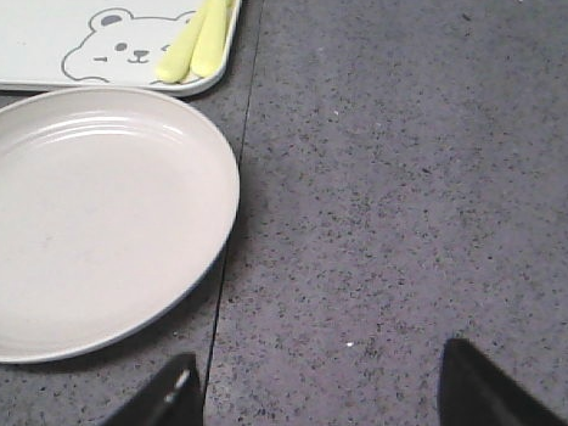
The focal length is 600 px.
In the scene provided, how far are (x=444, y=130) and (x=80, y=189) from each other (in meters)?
0.245

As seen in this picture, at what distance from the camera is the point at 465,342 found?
0.364 feet

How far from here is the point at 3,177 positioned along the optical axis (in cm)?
40.1

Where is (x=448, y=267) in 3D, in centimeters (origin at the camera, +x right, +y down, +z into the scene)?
(9.5, 3.1, 34.0)

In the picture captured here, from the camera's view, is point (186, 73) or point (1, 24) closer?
point (186, 73)

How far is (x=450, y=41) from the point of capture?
1.543 feet

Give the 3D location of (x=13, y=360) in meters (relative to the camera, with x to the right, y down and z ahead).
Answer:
(-0.127, 0.070, 0.290)

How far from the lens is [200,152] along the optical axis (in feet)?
1.281

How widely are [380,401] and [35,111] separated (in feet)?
0.957

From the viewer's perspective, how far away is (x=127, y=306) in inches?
13.12

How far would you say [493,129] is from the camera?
40.7cm

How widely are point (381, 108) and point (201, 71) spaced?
0.135m

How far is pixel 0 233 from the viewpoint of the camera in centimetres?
37.5

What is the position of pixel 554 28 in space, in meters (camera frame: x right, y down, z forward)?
(0.215, -0.147, 0.474)

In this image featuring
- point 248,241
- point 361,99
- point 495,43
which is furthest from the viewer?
point 495,43

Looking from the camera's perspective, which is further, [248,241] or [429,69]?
[429,69]

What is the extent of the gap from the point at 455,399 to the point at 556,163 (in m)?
0.327

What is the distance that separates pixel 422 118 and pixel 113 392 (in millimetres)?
266

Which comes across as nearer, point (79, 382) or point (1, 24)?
point (79, 382)

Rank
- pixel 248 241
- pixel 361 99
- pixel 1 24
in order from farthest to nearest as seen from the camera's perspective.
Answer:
1. pixel 1 24
2. pixel 361 99
3. pixel 248 241

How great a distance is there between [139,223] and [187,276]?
0.061 meters

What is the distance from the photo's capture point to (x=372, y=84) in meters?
0.444

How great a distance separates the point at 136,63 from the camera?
0.467 metres
